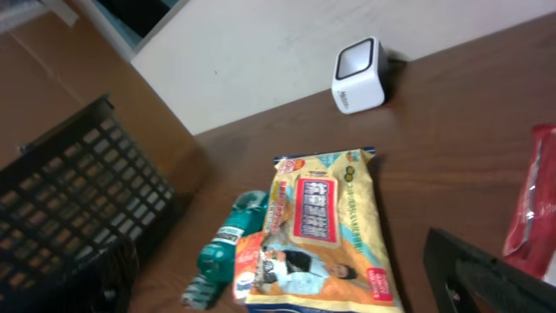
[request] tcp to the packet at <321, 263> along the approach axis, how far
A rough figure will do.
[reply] 11 centimetres along the approach axis.
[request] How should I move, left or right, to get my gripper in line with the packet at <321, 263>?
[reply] The answer is right.
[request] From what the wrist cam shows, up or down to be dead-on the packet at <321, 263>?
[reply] Down from the camera's view.
